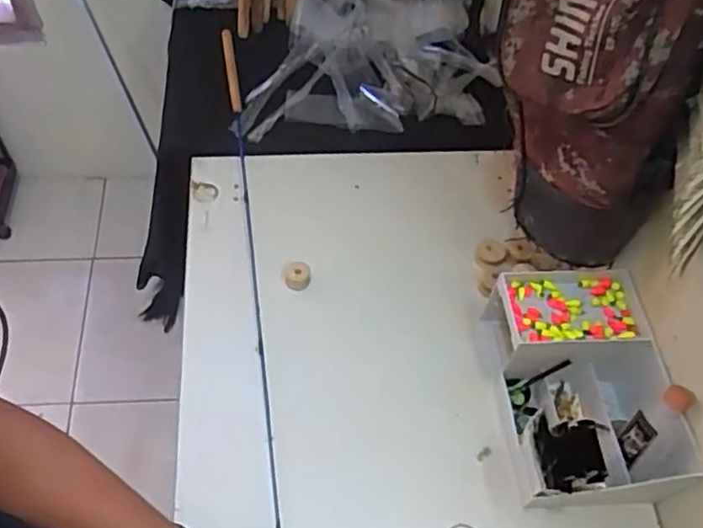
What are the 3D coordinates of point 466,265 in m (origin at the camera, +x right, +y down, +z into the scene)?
(0.141, 0.002, 0.838)

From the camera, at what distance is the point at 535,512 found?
681 millimetres

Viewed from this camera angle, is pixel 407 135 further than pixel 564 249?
Yes

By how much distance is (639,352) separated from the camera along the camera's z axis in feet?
2.329

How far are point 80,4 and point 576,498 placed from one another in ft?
4.118

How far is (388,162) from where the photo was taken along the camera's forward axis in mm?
943

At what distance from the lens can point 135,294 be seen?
5.133ft

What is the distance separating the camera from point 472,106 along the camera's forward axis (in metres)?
0.964

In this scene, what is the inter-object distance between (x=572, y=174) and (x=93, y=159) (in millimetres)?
1374

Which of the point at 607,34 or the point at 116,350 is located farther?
the point at 116,350

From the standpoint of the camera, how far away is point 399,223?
0.878m

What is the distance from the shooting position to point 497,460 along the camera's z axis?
0.711 metres

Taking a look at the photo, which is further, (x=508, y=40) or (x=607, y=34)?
(x=508, y=40)

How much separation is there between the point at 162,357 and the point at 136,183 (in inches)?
19.30

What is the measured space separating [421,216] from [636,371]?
1.052 feet

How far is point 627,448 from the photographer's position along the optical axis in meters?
0.677

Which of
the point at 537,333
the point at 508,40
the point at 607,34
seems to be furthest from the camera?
the point at 537,333

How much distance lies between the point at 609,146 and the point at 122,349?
1.209 m

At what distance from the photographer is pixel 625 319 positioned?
728 millimetres

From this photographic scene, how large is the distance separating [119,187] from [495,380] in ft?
4.246

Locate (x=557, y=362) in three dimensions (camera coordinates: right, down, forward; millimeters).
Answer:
(218, 106, 718)

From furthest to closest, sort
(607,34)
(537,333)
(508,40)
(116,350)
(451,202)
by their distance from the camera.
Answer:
(116,350) → (451,202) → (537,333) → (508,40) → (607,34)

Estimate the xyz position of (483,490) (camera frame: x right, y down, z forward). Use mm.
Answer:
(136, 239, 695)
